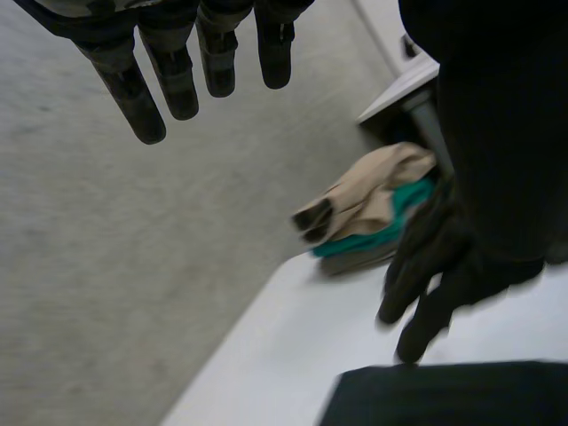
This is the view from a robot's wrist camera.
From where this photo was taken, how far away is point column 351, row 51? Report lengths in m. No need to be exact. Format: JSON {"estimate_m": 2.04}
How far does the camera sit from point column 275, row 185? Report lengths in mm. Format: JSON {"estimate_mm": 1095}
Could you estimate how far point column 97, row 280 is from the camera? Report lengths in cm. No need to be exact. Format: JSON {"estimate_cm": 63}
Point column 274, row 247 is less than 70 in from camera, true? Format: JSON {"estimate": true}
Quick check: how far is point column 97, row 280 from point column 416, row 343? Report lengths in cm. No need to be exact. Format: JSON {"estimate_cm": 59}
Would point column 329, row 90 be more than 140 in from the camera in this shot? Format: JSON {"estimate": false}
